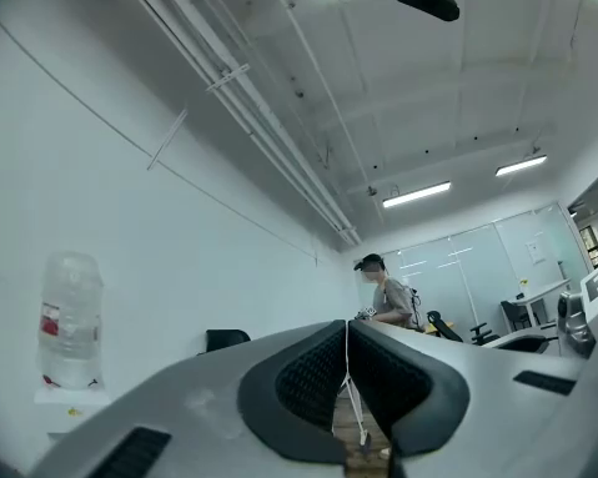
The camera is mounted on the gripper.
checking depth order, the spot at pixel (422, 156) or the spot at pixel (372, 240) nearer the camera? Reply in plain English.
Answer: When the spot at pixel (422, 156) and the spot at pixel (372, 240) are compared by distance to the camera, the closer is the spot at pixel (422, 156).
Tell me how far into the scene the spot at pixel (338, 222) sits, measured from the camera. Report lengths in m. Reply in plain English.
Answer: Seen from the camera, the spot at pixel (338, 222) lies at a depth of 3.20m.
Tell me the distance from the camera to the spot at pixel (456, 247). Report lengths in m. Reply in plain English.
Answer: The z-distance from the camera to the spot at pixel (456, 247) is 3.00m.
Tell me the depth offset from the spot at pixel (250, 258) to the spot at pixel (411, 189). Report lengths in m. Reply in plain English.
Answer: The additional distance from the camera to the spot at pixel (411, 189), beyond the spot at pixel (250, 258), is 1.75m.
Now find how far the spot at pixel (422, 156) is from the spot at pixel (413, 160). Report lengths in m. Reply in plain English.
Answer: In the real scene, the spot at pixel (413, 160) and the spot at pixel (422, 156) are separated by 0.20m, point to point.
